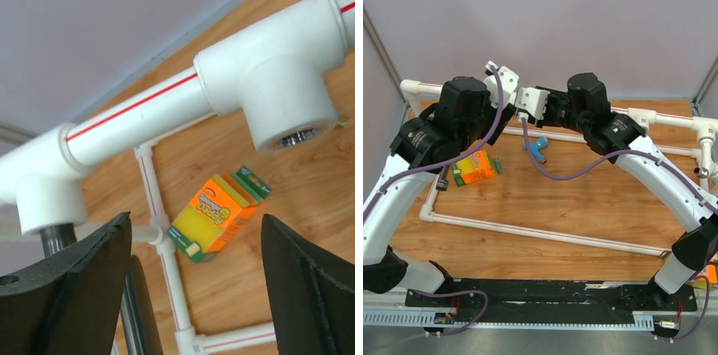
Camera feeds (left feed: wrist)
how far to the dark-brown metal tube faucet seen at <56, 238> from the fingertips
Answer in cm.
8.9 cm
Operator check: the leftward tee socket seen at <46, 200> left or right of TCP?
left
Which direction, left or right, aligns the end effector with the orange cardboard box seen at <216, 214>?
right
